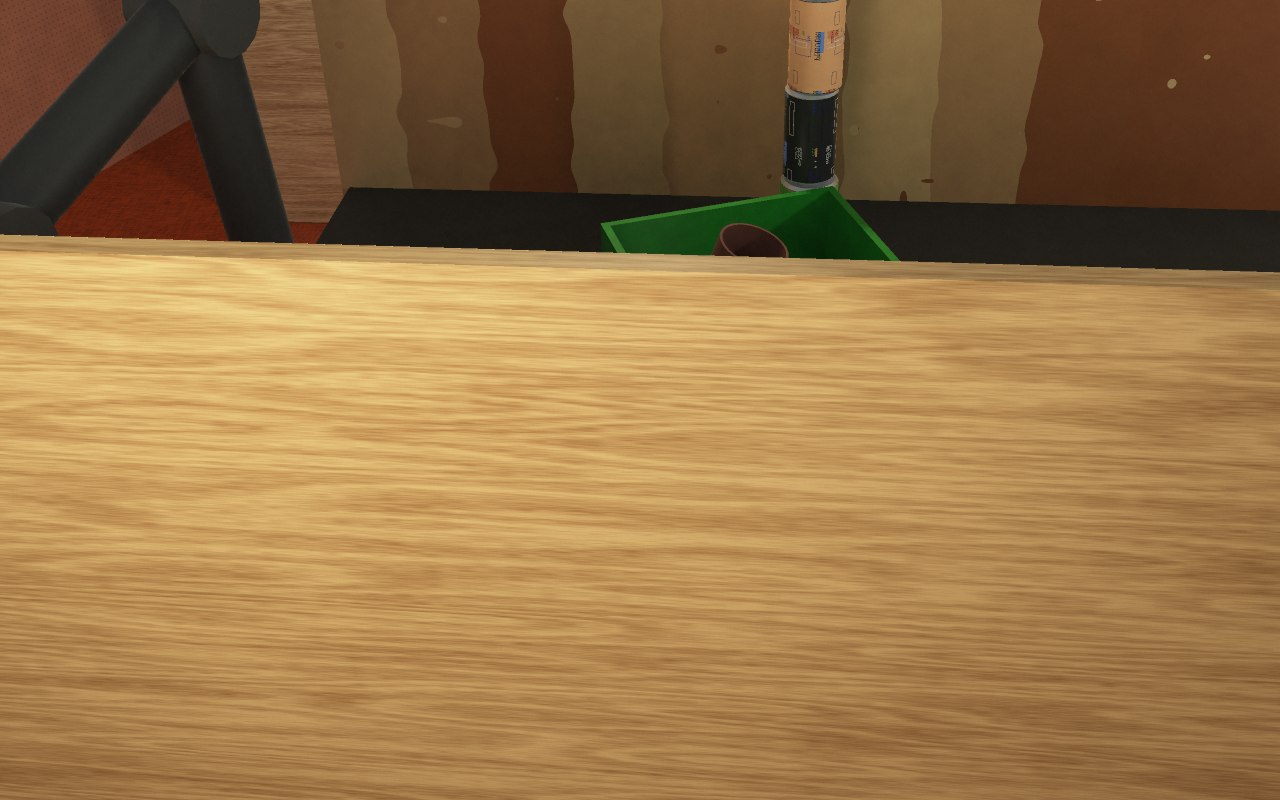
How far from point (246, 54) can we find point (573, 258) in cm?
272.0

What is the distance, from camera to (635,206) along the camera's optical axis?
2.028 meters

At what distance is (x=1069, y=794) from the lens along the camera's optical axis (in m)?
1.061

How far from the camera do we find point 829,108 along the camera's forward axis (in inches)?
69.56

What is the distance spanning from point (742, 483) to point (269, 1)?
267.1cm

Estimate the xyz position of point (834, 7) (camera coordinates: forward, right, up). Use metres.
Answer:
(1.687, 0.227, 0.459)

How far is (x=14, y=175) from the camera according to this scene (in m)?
1.128

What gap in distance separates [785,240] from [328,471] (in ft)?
3.184

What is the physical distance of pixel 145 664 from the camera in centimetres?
109.1

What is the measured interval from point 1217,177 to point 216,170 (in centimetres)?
132.1

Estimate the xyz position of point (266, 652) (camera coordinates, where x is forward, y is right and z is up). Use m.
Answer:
(1.068, -0.276, -0.187)

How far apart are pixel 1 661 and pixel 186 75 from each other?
528 mm

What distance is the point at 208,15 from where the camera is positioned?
1232mm

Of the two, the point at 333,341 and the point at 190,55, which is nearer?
the point at 333,341

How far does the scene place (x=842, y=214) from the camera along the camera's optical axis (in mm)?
1761

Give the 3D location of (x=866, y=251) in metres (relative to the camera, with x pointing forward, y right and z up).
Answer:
(1.709, 0.268, 0.176)

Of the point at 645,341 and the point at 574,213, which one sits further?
the point at 574,213

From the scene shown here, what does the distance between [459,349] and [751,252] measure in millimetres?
792

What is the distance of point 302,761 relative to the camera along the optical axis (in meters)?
1.136

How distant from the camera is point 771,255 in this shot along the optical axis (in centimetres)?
162.1

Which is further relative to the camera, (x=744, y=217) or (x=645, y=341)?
(x=744, y=217)

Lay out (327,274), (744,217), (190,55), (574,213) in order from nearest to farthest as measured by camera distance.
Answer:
(327,274) < (190,55) < (744,217) < (574,213)

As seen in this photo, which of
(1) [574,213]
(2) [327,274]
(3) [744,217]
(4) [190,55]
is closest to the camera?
(2) [327,274]
